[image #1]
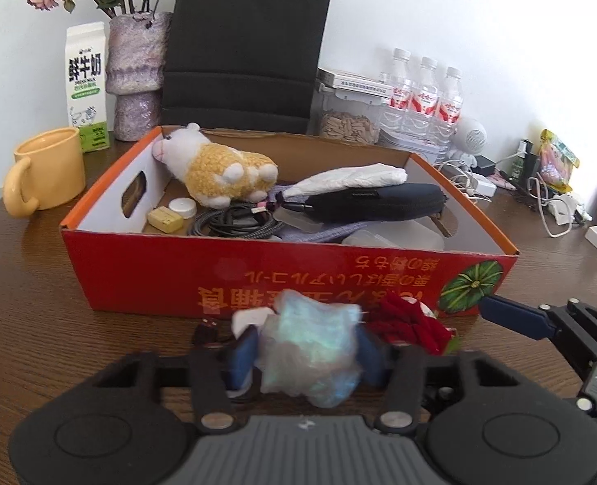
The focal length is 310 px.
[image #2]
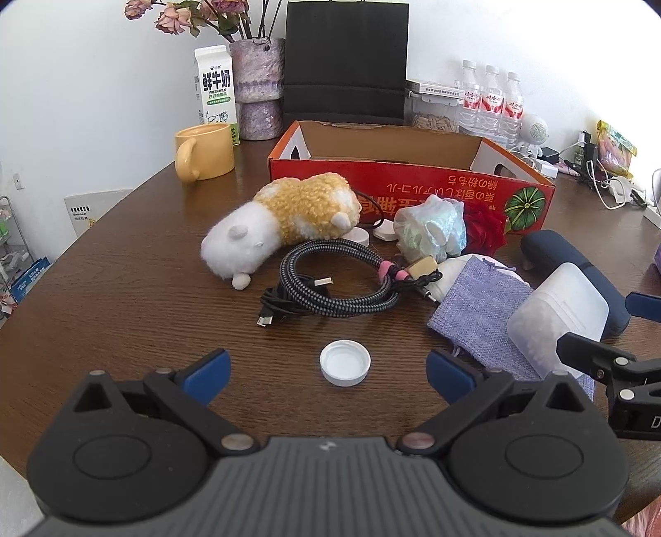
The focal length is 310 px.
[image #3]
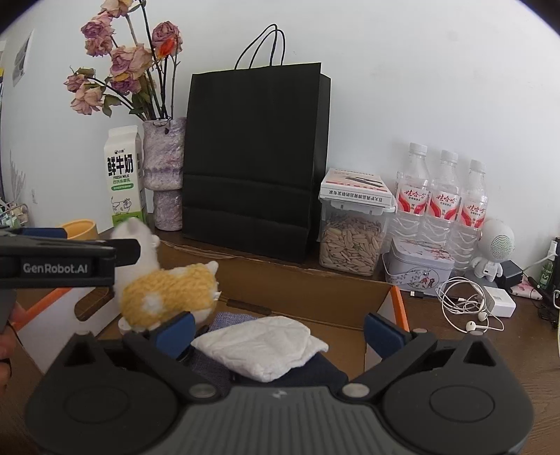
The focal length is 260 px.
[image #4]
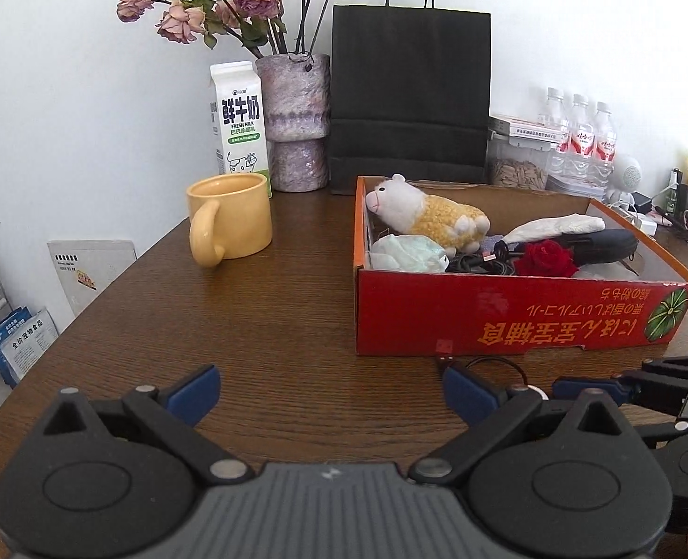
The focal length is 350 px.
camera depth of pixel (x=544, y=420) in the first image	1.7 inches.
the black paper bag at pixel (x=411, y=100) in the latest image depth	19.2 inches.
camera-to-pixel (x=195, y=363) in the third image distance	7.9 inches.
